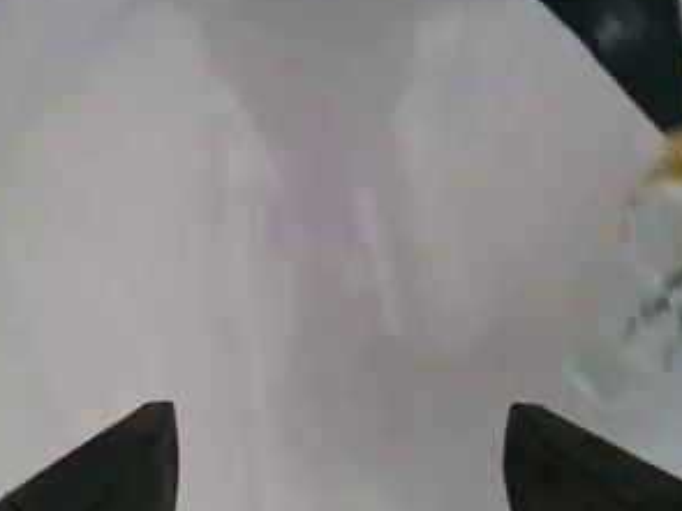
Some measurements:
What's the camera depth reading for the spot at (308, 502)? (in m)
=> 0.269 m
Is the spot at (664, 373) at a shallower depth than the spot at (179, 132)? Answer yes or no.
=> yes
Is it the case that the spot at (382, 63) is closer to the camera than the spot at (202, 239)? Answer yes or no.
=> no
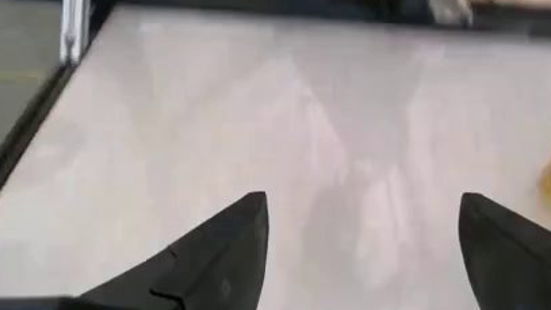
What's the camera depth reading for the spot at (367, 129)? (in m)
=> 0.412 m
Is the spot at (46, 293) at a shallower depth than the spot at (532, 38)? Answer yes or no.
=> yes
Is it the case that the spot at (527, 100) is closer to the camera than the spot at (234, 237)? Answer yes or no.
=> no
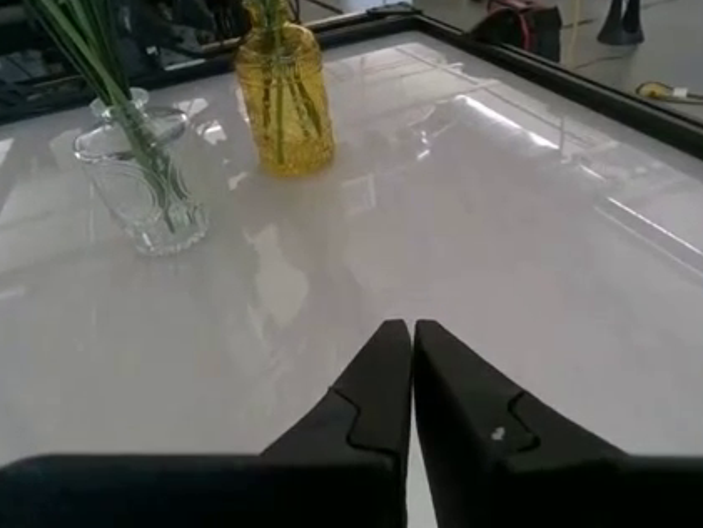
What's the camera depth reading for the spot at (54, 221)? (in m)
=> 0.394 m
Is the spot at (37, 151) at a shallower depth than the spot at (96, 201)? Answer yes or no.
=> no
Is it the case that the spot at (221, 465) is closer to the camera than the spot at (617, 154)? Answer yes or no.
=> yes
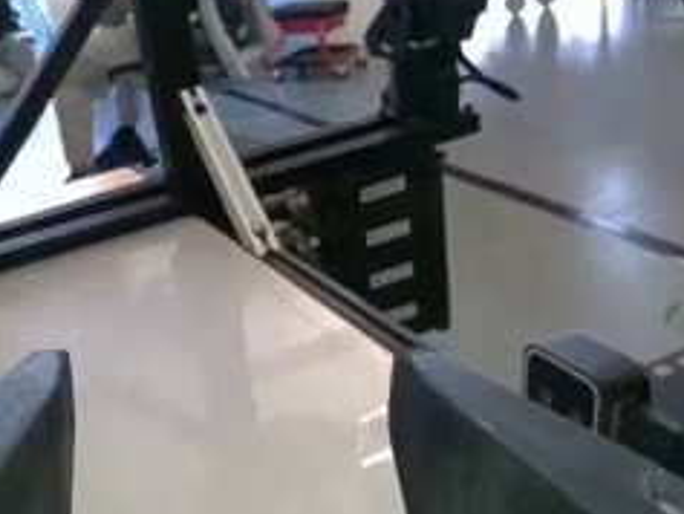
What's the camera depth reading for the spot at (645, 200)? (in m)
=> 2.971 m
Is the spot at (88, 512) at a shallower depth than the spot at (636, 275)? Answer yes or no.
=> yes
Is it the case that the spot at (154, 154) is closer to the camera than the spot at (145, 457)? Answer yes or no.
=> no
